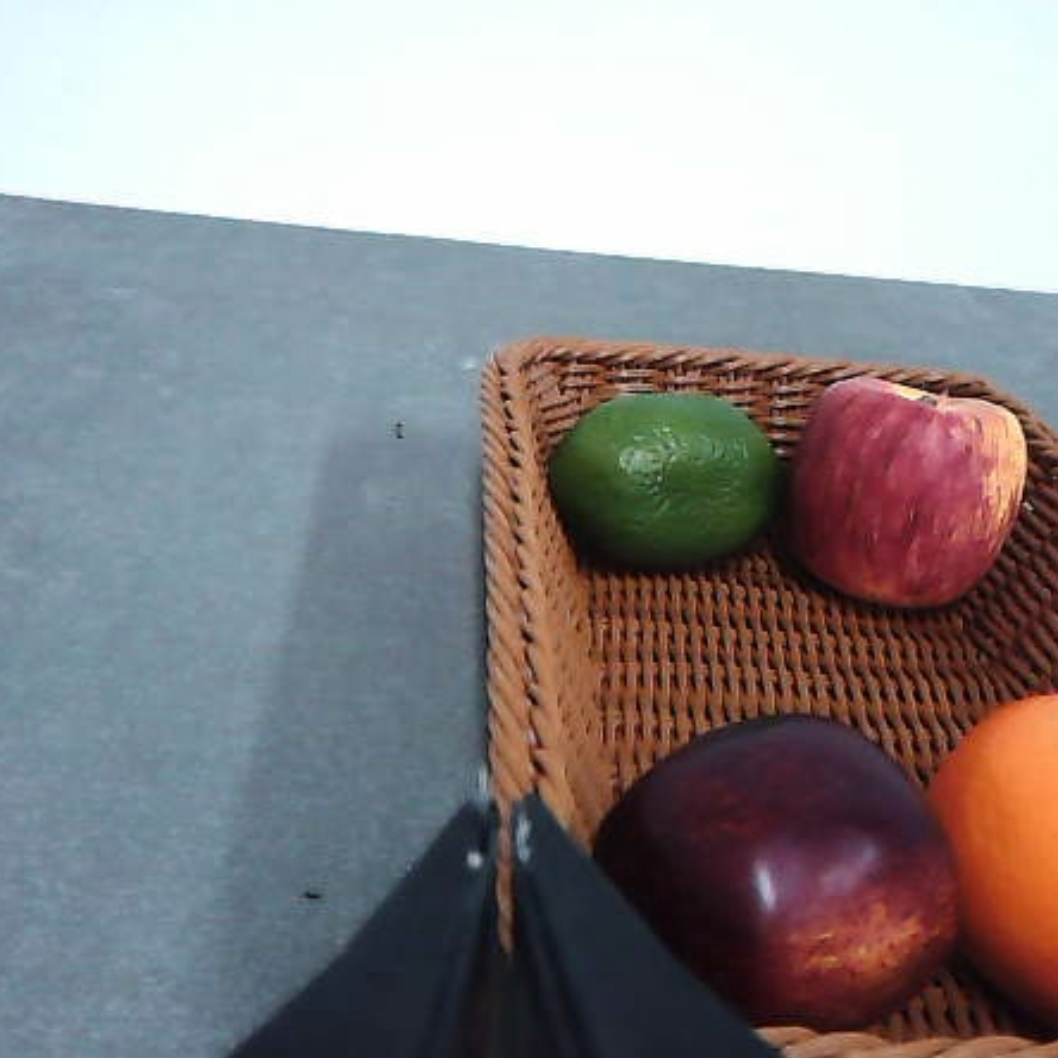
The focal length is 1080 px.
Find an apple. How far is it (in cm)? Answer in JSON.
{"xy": [906, 475], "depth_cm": 32.6}
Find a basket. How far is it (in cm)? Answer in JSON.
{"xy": [611, 666], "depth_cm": 32.3}
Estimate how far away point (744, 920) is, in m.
0.19
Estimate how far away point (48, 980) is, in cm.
23.1
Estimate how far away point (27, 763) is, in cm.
28.2
